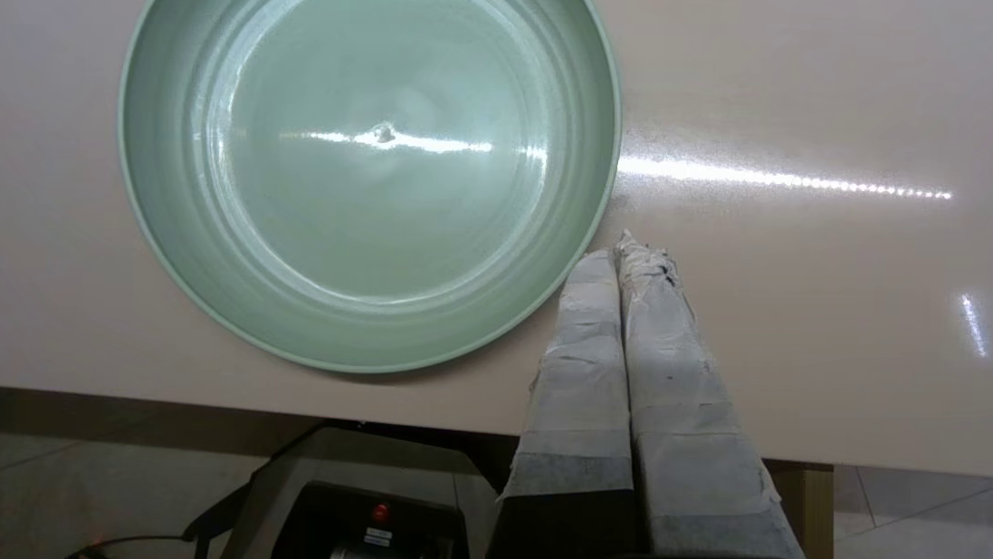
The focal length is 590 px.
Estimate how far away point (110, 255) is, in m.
0.26
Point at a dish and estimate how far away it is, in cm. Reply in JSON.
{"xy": [370, 158], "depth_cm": 26.5}
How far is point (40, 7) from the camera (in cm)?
26.5
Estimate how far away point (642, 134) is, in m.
0.27
